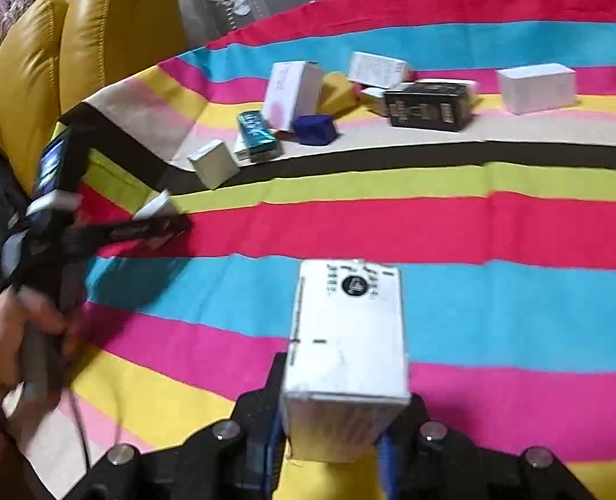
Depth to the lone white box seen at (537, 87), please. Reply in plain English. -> The camera depth at the lone white box seen at (537, 87) is 29.3 centimeters.
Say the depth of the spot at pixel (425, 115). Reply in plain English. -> The camera's distance to the spot at pixel (425, 115) comes out to 32.9 centimeters.
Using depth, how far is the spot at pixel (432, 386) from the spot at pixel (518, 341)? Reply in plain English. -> The Euclidean distance from the spot at pixel (432, 386) to the spot at pixel (518, 341) measures 4.7 centimeters.
